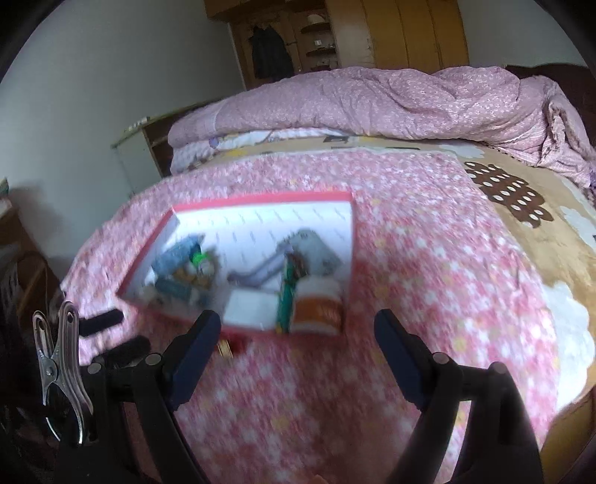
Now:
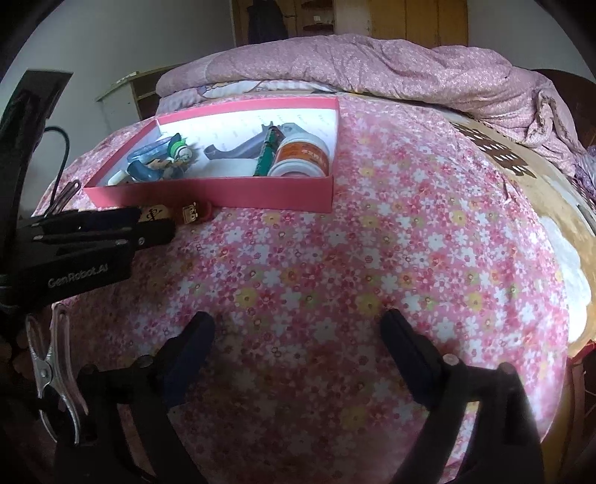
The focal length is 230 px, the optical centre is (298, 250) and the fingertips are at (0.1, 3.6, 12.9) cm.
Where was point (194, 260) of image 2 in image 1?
[236, 392]
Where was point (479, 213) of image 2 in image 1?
[482, 332]
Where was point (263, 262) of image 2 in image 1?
[292, 397]
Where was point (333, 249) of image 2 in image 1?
[346, 385]
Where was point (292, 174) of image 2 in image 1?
[311, 333]
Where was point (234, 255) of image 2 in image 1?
[268, 389]
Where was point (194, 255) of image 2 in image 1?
[235, 388]
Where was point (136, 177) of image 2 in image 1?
[166, 292]
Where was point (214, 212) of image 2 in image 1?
[246, 345]
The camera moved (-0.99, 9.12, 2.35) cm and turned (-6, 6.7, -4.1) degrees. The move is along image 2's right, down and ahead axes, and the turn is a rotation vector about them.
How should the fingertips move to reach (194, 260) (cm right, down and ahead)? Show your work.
Match in image 1: (236, 392)
Lens distortion: too large to triangulate
Depth ≈ 14.5 cm
Right of the camera ≈ -7.1 cm
Down from the camera ≈ 0.7 cm
From the fingertips = (right, down, depth) - fingertips = (-7.1, 0.7, 14.5) - (0.1, 3.6, 12.9) = (-7.2, -2.9, 1.6) cm
If I closed now, would that point be between the fingertips? no
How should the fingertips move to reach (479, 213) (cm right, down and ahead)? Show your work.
Match in image 1: (482, 332)
Lens distortion: too large to triangulate
Depth ≈ 13.5 cm
Right of the camera ≈ 14.1 cm
Down from the camera ≈ -2.8 cm
From the fingertips = (right, down, depth) - fingertips = (14.1, -2.8, 13.5) - (0.1, 3.6, 12.9) = (14.0, -6.4, 0.6) cm
If I closed now, would that point be between the fingertips? no
